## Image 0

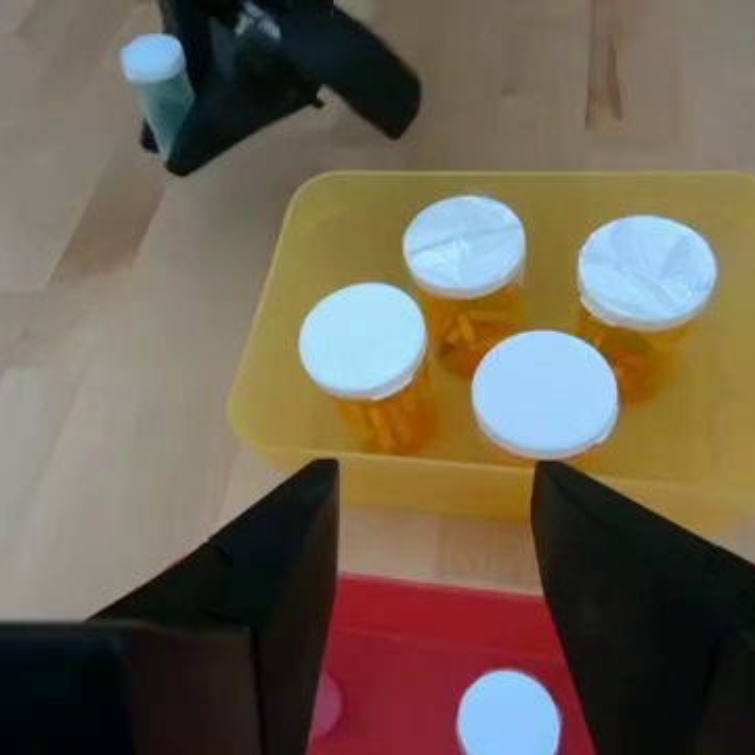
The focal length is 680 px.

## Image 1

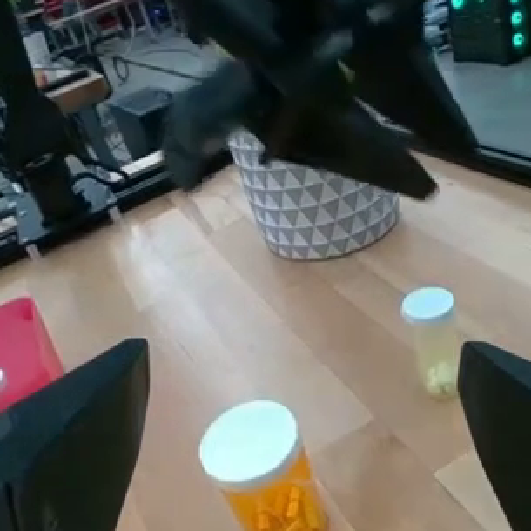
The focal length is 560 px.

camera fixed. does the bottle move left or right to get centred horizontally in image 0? right
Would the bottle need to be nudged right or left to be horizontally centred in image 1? left
